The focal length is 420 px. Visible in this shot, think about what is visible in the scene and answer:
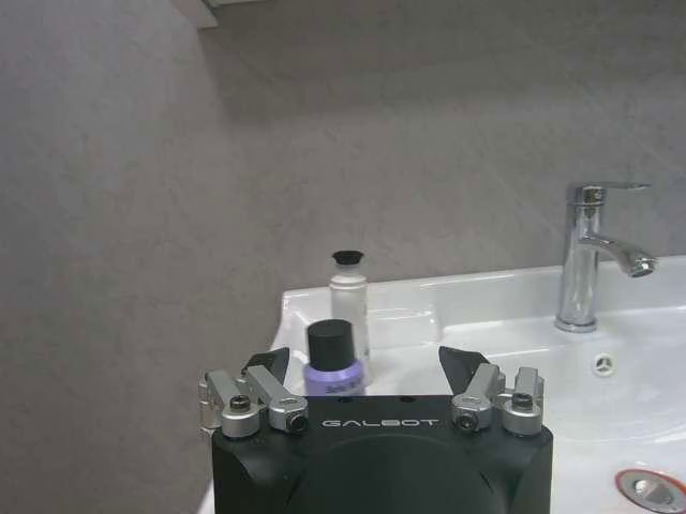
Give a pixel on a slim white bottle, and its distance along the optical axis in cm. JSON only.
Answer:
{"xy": [348, 298], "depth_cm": 42.8}

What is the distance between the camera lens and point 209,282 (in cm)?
60.3

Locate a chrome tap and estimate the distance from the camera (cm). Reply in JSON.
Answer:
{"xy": [584, 257], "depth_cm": 51.0}

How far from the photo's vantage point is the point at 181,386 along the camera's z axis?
0.64 metres

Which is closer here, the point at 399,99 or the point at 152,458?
the point at 399,99

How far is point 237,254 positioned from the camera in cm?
59.5

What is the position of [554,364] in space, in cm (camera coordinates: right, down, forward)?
(25.0, 12.1, 49.8)

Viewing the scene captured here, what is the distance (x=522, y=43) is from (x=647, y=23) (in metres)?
0.16

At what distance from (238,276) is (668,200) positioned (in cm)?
61.3

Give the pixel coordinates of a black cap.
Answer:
(330,345)

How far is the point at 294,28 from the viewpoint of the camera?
1.752 feet

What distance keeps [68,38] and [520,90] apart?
1.936 ft

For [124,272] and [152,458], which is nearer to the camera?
[124,272]

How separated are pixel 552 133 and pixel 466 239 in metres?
0.18

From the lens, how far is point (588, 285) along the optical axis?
1.712 ft

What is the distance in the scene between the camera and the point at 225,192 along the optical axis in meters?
0.58

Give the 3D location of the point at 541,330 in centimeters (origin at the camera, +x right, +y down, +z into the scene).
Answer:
(25.7, 8.8, 54.6)

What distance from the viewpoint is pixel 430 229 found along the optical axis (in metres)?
0.59

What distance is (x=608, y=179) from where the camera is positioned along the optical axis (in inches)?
22.59

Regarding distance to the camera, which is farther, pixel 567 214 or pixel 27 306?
pixel 27 306
